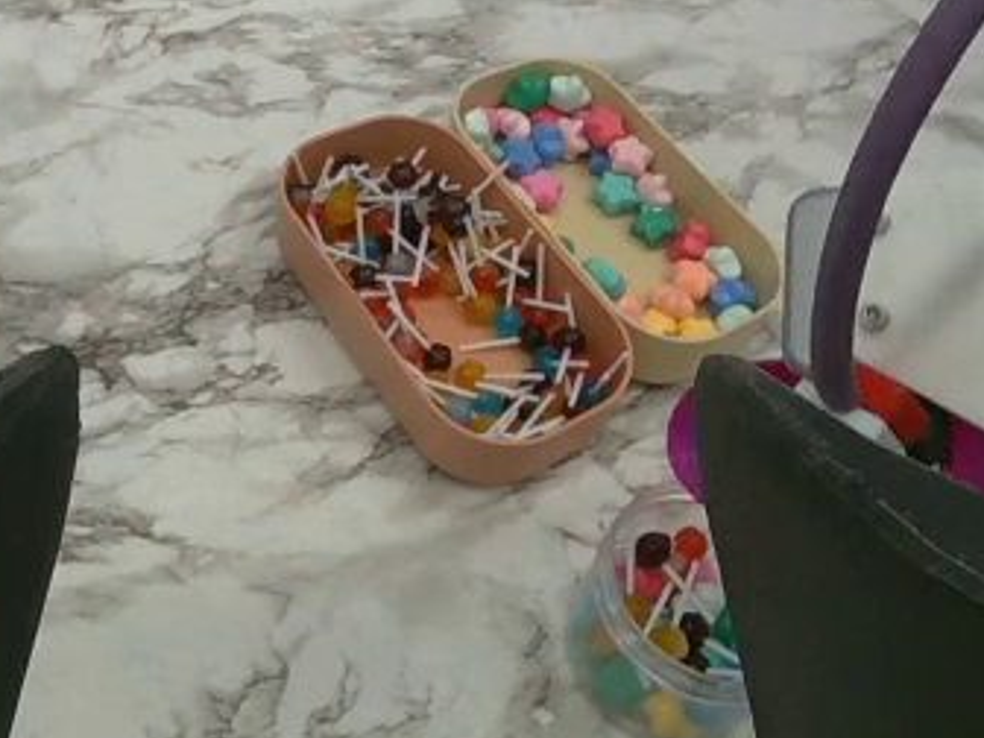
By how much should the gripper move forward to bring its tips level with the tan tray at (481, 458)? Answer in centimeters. 15.3 cm
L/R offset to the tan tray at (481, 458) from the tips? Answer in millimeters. 25 mm to the right
